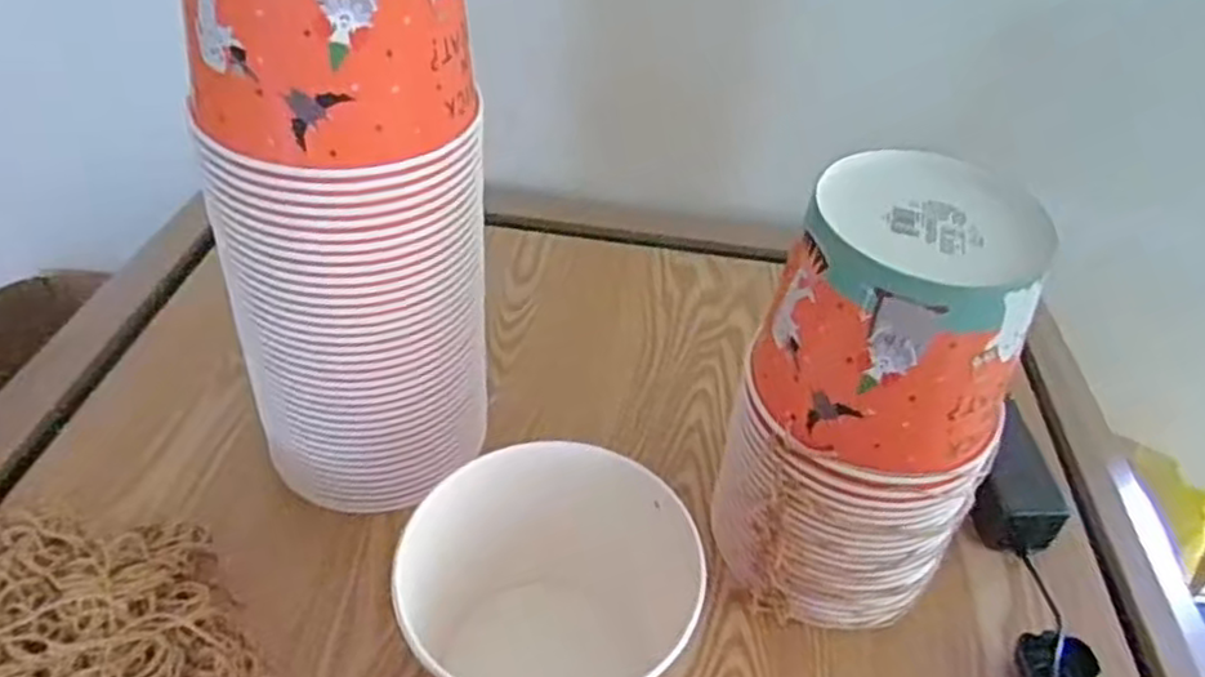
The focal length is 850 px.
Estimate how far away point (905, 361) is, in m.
0.476
